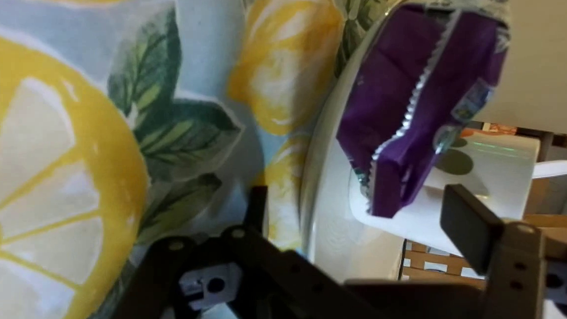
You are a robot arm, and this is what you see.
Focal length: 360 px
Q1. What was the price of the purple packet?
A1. The price of the purple packet cannot be determined from this photo.

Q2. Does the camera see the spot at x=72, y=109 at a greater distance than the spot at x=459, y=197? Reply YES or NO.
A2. NO.

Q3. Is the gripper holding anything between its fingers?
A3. The gripper does not appear to be holding anything, as its fingers are spread apart.

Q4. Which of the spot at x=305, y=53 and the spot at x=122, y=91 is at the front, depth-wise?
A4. The spot at x=122, y=91.

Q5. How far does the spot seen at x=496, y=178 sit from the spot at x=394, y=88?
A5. 10.0cm.

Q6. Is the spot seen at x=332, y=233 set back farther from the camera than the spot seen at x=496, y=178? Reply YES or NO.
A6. YES.

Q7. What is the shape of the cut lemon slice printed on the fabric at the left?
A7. Round, partly cut off

